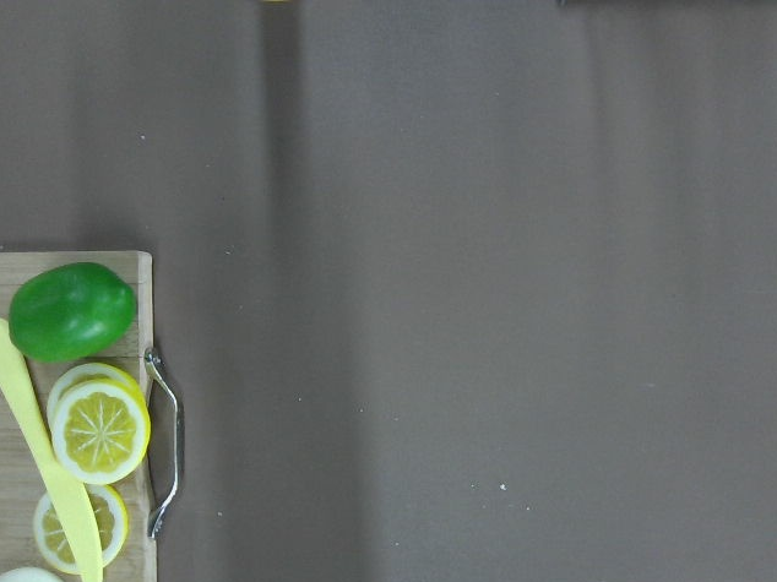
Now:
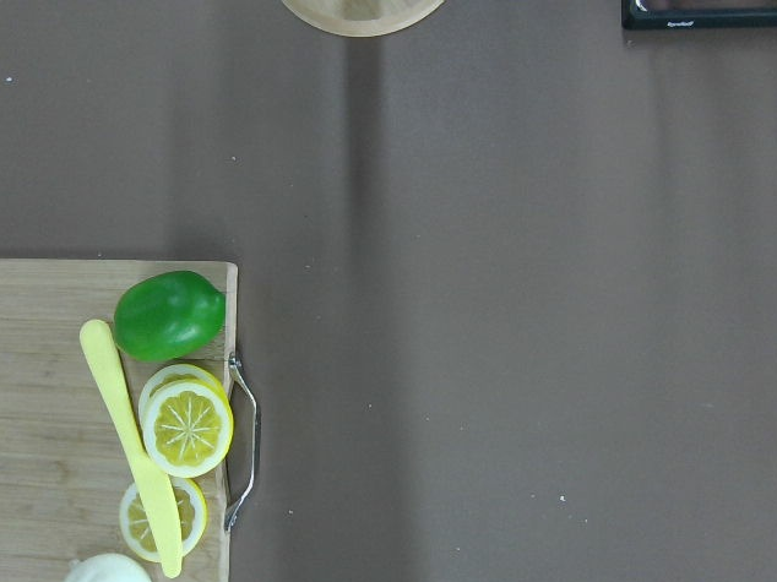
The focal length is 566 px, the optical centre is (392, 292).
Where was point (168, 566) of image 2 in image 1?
[88, 578]
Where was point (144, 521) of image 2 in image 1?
[59, 532]
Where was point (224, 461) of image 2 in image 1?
[145, 464]
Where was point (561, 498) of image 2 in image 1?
[502, 486]
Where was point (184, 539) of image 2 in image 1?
[104, 549]
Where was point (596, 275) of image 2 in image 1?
[532, 252]
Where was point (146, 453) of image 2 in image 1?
[57, 460]
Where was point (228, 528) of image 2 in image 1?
[152, 535]
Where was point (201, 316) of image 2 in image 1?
[104, 312]
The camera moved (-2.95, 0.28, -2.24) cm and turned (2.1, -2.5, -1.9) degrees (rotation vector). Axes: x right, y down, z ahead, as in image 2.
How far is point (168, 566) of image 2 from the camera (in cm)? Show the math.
Match in image 1: (88, 578)
Lens distortion: small
Without the rotation = (88, 578) rotated by (-2.1, 2.5, 1.9) degrees = (104, 588)
Parallax in x = 104 - 168 = -64 px
Pixels from centre = 104 - 392 = -288 px
Depth = (focal length * move right - pixels from centre * move ahead) / parallax = (566 * (-2.95) - (-288) * (-2.24)) / (-64) = (-1669.7 - 645.12) / (-64) = -2314.82 / (-64) = 36.2 cm
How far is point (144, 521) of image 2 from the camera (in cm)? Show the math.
Match in image 1: (59, 532)
Lens distortion: small
Without the rotation = (59, 532) rotated by (-2.1, 2.5, 1.9) degrees = (79, 540)
Parallax in x = 79 - 144 = -65 px
Pixels from centre = 79 - 392 = -313 px
Depth = (focal length * move right - pixels from centre * move ahead) / parallax = (566 * (-2.95) - (-313) * (-2.24)) / (-65) = (-1669.7 - 701.12) / (-65) = -2370.82 / (-65) = 36.5 cm
